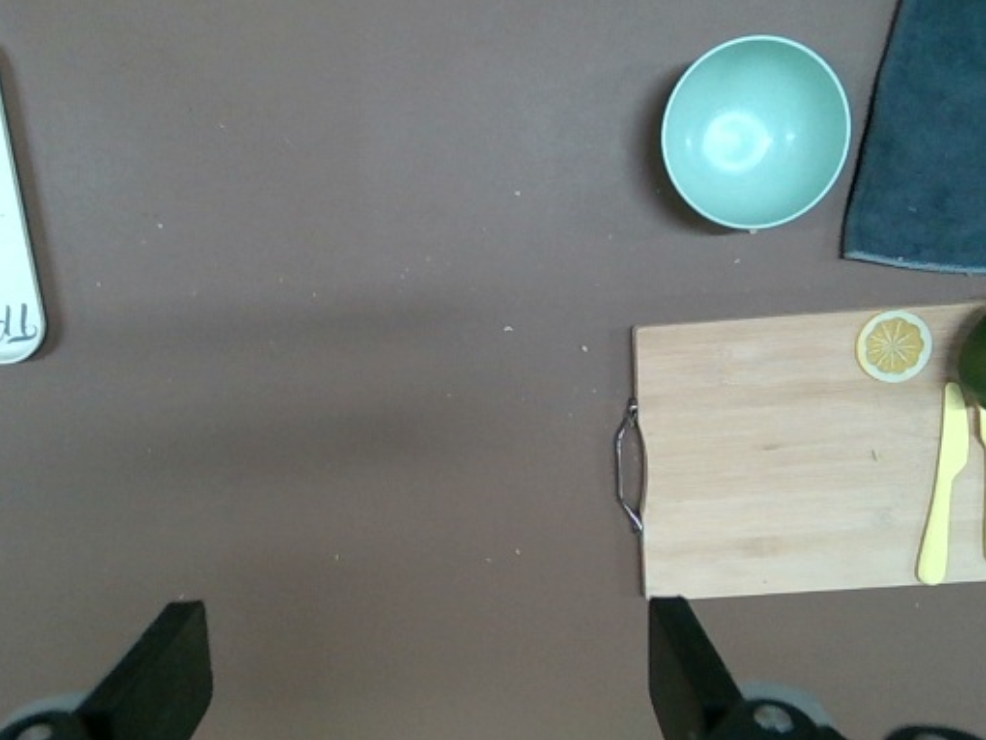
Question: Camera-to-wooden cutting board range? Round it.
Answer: 61 centimetres.

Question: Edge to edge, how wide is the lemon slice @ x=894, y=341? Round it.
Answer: 6 centimetres.

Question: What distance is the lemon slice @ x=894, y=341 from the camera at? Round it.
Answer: 59 centimetres.

